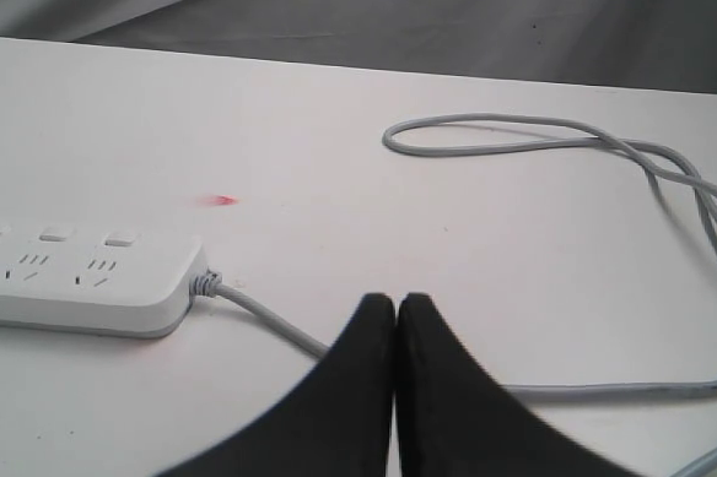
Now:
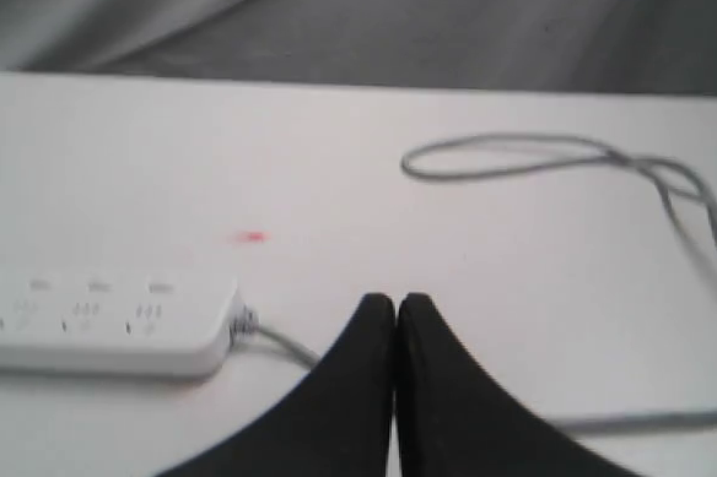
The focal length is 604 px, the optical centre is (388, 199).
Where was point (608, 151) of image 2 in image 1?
[596, 135]
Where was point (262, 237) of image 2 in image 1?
[229, 201]
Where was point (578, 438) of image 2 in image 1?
[559, 409]
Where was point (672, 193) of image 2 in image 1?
[659, 176]
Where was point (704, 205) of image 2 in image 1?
[691, 188]
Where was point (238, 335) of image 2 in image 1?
[198, 295]
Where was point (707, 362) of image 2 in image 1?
[695, 338]
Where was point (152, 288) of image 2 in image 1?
[109, 243]
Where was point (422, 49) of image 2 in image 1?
[409, 43]
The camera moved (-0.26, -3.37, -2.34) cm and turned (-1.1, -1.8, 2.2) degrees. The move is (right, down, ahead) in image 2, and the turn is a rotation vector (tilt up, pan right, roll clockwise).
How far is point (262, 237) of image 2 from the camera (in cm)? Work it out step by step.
Match in image 1: (229, 201)
Lens distortion: small
Without the rotation = (229, 201) rotated by (1.1, 1.8, -2.2) degrees = (249, 195)
Parallax in y = 195 - 237 = -42 px
Pixels from centre = 195 - 199 = -4 px
Depth = (focal length × move down - pixels from centre × move ahead) / parallax = (604 × (-3.37) - (-4) × (-2.34)) / (-42) = (-2035.48 - 9.36) / (-42) = -2044.84 / (-42) = 48.7 cm
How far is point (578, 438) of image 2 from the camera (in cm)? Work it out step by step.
Match in image 1: (559, 409)
Lens distortion: small
Without the rotation = (559, 409) rotated by (1.1, 1.8, -2.2) degrees = (586, 391)
Parallax in y = 391 - 438 = -47 px
Pixels from centre = 391 - 199 = 192 px
Depth = (focal length × move down - pixels from centre × move ahead) / parallax = (604 × (-3.37) - 192 × (-2.34)) / (-47) = (-2035.48 - (-449.28)) / (-47) = -1586.2 / (-47) = 33.7 cm
